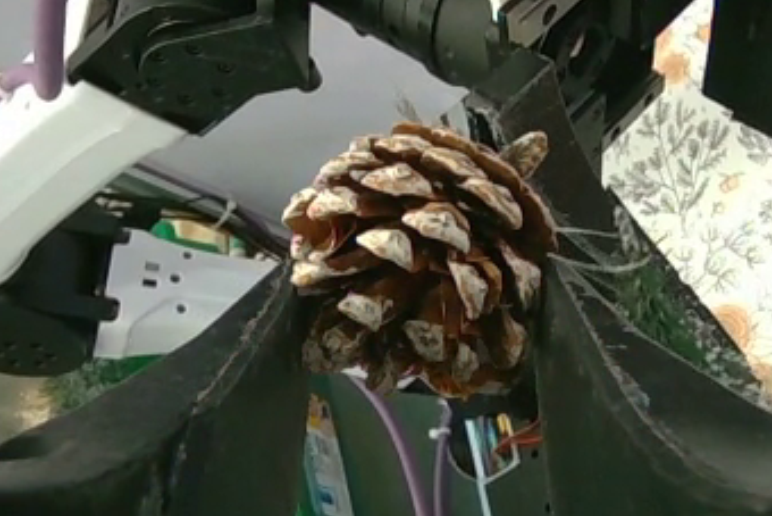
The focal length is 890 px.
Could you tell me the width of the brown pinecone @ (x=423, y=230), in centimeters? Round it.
4 cm.

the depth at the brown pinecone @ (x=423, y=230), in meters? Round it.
0.13 m.

